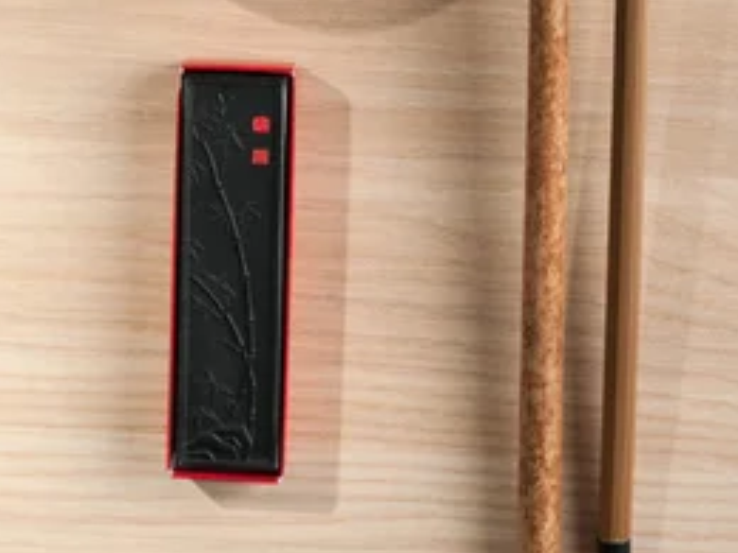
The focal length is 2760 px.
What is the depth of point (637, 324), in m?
0.650
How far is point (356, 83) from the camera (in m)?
0.665
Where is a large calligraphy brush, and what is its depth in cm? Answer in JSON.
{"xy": [543, 126], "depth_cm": 64.3}
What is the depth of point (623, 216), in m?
0.646
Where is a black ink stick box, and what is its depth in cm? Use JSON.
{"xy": [231, 273], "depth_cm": 65.5}
